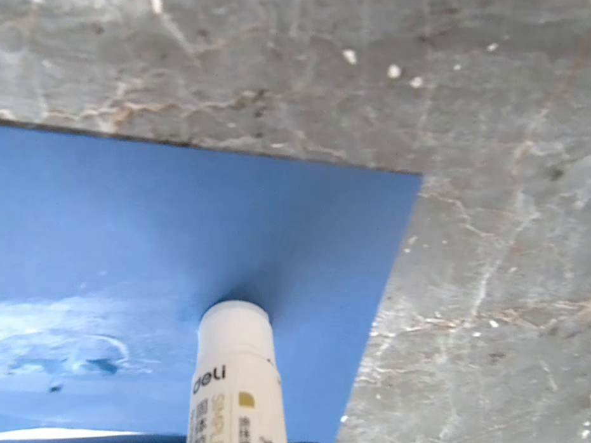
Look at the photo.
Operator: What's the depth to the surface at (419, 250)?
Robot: Around 14.8 cm.
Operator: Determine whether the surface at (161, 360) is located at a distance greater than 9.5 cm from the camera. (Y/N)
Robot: Y
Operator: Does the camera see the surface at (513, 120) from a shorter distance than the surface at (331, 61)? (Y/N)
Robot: N
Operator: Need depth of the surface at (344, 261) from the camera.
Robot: The camera is 14.0 cm from the surface at (344, 261).
